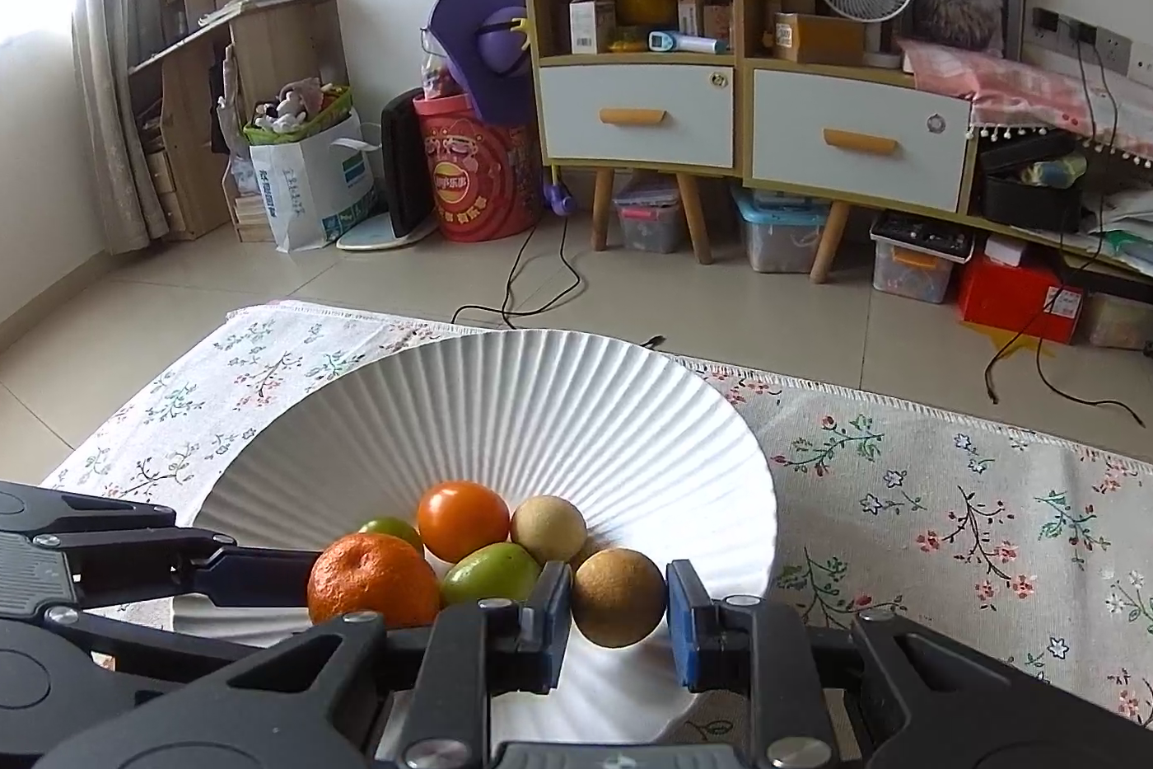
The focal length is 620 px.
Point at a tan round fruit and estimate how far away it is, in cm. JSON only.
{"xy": [548, 528], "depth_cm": 19.8}
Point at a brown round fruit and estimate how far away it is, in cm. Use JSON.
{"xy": [618, 596], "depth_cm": 13.1}
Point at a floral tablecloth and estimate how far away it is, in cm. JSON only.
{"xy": [1033, 531], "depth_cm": 21.4}
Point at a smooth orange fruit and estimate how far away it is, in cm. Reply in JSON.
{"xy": [462, 518], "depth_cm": 20.0}
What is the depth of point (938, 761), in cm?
4.8
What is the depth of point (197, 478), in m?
0.273
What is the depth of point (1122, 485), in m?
0.223
